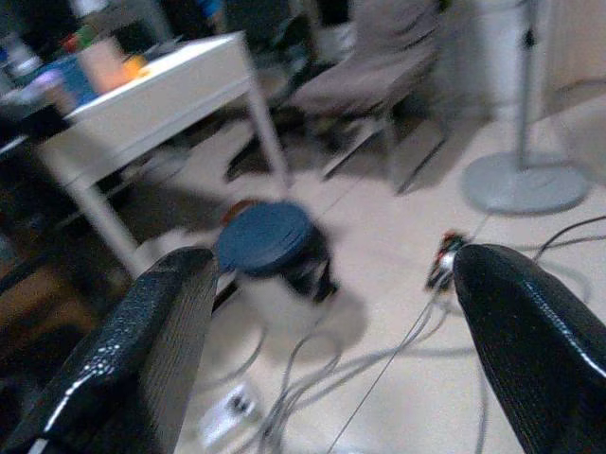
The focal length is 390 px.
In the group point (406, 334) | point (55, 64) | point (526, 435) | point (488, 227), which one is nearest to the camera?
point (526, 435)

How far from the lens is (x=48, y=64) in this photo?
871mm

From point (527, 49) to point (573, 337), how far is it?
1255 millimetres

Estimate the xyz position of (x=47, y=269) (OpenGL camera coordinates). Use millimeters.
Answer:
(-628, -100, -940)

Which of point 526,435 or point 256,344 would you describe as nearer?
point 526,435

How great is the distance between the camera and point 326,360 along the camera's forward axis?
1.015 metres

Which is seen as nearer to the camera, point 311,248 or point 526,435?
point 526,435

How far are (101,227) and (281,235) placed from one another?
0.420 meters

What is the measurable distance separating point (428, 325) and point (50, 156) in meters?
0.973

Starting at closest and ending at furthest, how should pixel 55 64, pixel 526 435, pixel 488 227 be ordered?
1. pixel 526 435
2. pixel 55 64
3. pixel 488 227

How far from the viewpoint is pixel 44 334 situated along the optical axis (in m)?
0.911

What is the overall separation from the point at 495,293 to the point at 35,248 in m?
1.038

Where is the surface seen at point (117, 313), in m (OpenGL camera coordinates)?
(-0.033, -0.015, -0.068)

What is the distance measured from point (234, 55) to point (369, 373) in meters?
0.896

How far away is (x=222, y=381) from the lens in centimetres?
105.5

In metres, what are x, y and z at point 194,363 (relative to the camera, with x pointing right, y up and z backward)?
(-0.025, -0.030, -0.086)

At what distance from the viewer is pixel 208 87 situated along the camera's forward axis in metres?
1.005

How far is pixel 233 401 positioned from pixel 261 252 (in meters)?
0.381

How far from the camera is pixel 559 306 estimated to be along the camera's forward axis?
6.8cm

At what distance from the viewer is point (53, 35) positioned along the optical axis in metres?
0.903

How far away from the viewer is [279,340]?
1.104 metres

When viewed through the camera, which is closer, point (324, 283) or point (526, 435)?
point (526, 435)

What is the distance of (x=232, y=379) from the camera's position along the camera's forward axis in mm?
1048
